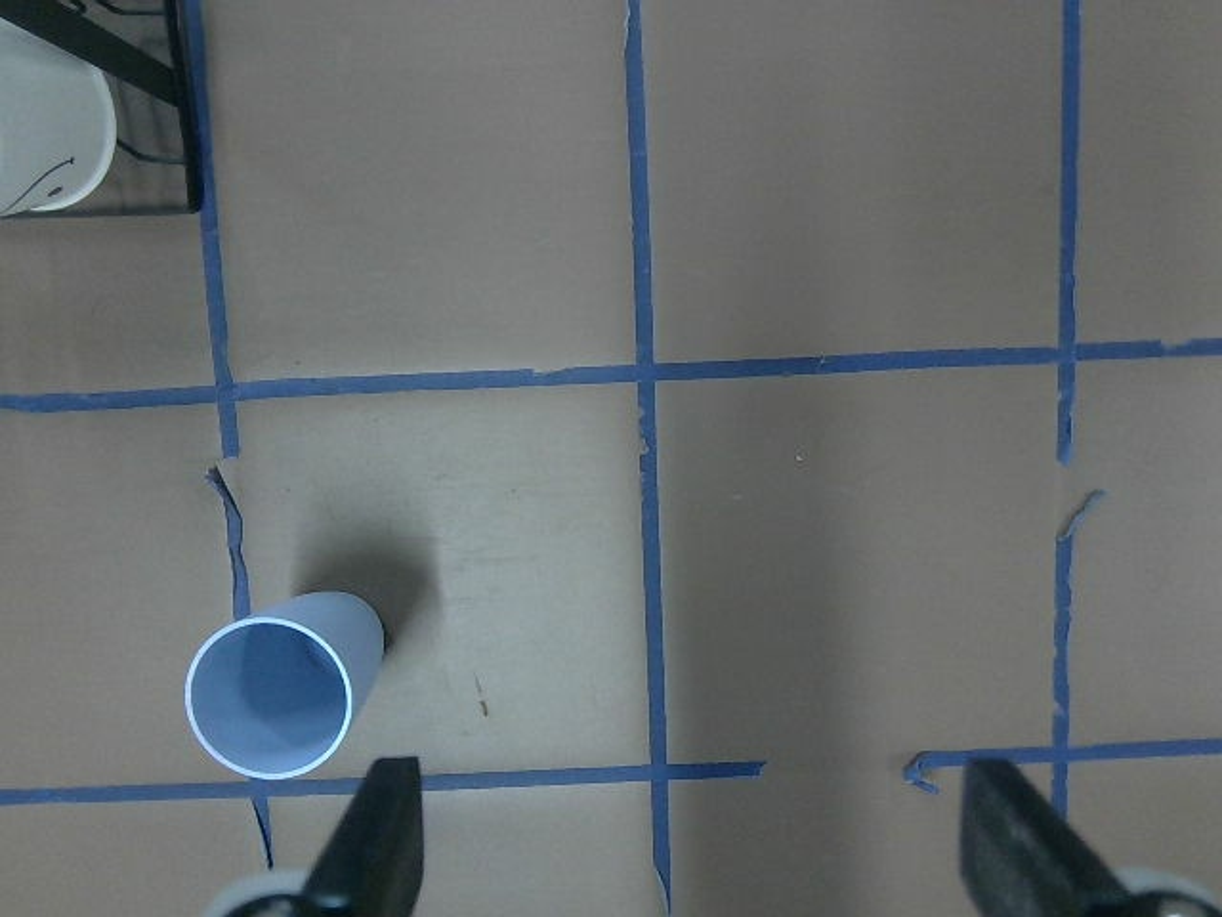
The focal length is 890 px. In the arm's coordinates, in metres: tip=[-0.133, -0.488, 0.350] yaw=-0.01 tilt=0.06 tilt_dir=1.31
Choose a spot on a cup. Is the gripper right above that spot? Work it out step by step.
Cup: pixel (275, 692)
Going straight down, the gripper lands at: (634, 524)
Gap right in the picture ~ -0.201 m
Gap up in the picture ~ -0.085 m
Picture right, in the arm's axes = (cos(yaw), sin(yaw)) = (cos(-0.01), sin(-0.01)) = (1.000, -0.010)
Picture up, in the arm's axes = (-sin(yaw), cos(yaw)) = (0.010, 1.000)
Move = gap right * picture right + gap up * picture up = -0.201 * (1.000, -0.010) + (-0.085) * (0.010, 1.000) = (-0.202, -0.083) m
Goal = tip + move = (-0.133, -0.488) + (-0.202, -0.083) = (-0.335, -0.571) m
Length of the move = sqrt((-0.202)**2 + (-0.083)**2) = 0.218 m
Lined up (within 0.02 m)? 0.218 >= 0.02, so no
